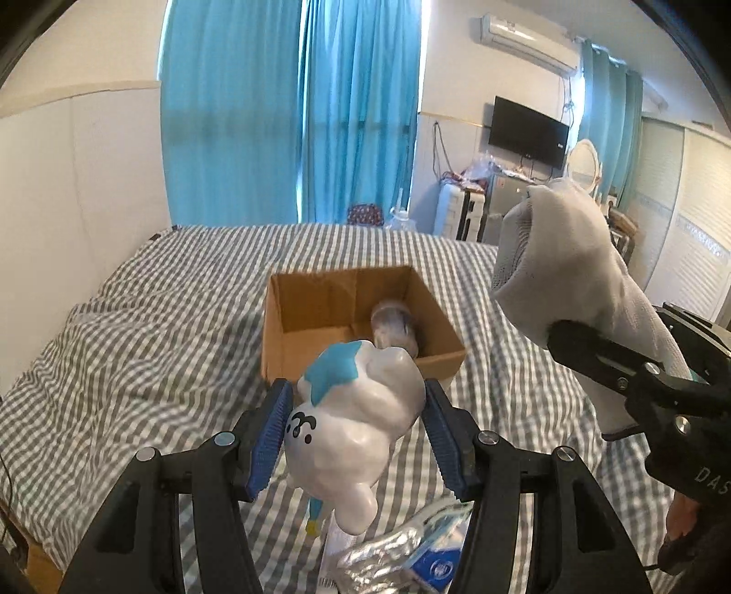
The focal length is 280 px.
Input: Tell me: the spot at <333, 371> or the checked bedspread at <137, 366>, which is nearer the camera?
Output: the spot at <333, 371>
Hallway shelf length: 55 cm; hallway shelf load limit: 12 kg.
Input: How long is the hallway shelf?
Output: 55 cm.
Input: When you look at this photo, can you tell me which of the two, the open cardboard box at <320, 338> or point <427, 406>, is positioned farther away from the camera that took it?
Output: the open cardboard box at <320, 338>
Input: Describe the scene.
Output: A black gripper holds a white and blue soft toy above a bed with a checked cover. An open cardboard box and a silver packet are on the bed, and another black gripper on the right holds a grey cloth item. Behind are blue curtains, a wall-mounted TV and an air conditioner.
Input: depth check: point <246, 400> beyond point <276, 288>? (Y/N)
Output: N
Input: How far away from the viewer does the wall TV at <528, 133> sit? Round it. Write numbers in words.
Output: one hundred fifty-four centimetres
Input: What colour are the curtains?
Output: The curtains are blue.
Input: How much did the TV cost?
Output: I can't tell from the photo.
